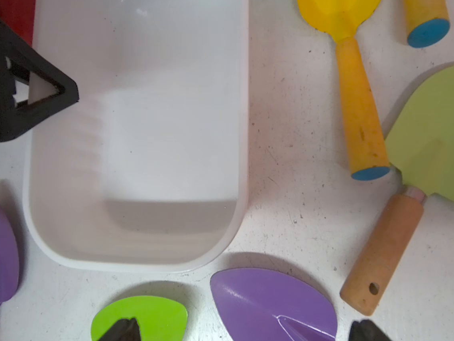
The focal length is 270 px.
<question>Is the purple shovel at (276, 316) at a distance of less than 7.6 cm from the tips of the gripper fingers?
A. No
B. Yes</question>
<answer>A. No</answer>
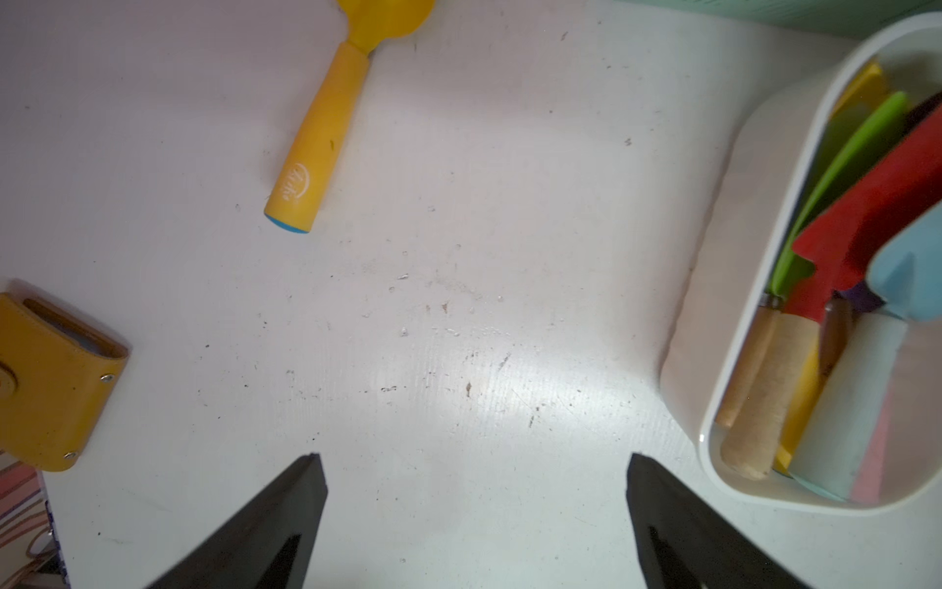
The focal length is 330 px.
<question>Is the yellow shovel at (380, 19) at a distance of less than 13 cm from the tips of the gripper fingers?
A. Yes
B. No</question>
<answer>B. No</answer>
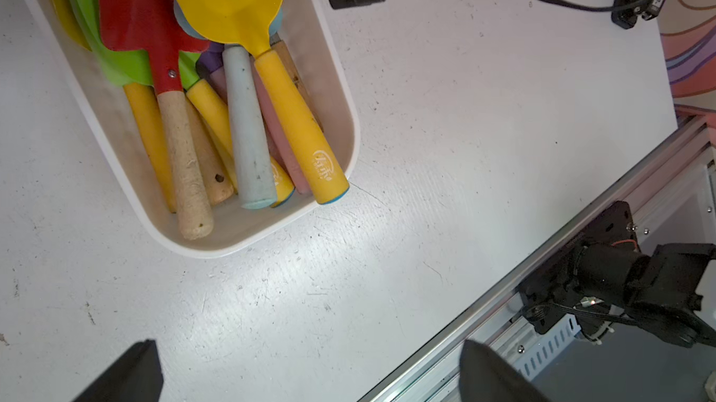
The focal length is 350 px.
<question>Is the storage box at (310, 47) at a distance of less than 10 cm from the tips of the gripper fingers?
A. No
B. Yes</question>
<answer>A. No</answer>
